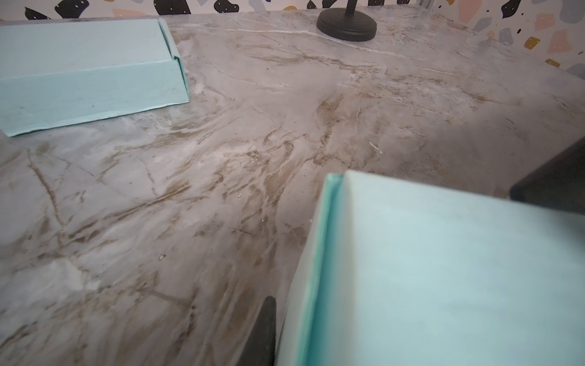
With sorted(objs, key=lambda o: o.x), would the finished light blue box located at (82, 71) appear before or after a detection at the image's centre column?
before
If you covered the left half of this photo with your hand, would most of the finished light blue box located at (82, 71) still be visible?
no
